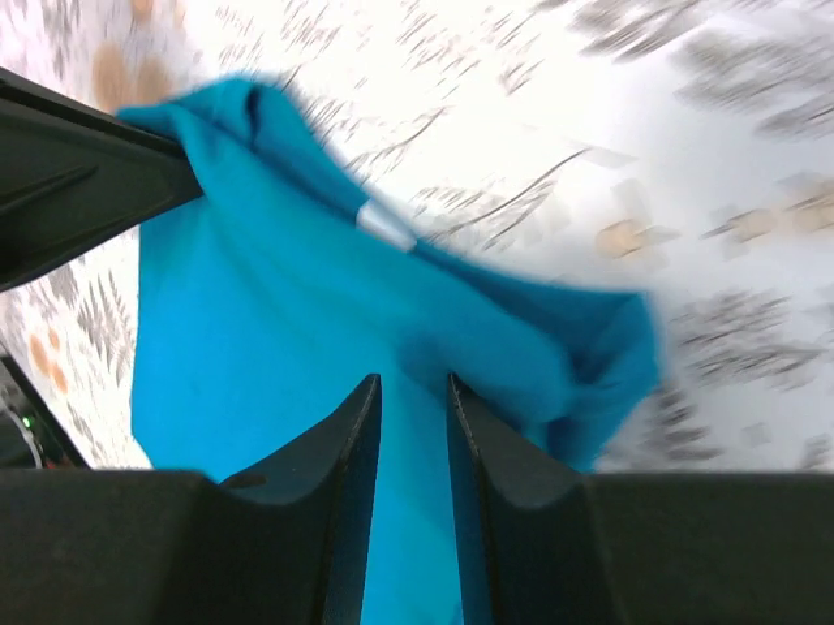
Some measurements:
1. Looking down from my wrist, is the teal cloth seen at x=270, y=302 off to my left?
yes
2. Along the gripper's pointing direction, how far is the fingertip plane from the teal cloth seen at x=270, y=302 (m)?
0.050
